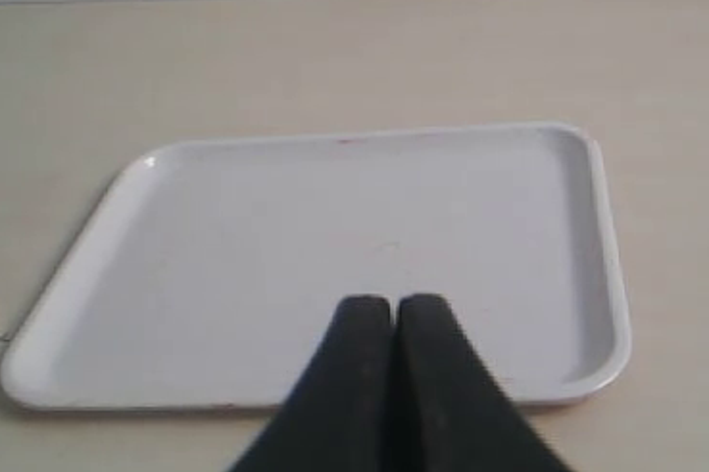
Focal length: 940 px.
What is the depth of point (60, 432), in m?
0.380
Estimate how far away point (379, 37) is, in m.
0.656
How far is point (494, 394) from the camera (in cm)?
9.1
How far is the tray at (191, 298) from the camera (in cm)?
43.9
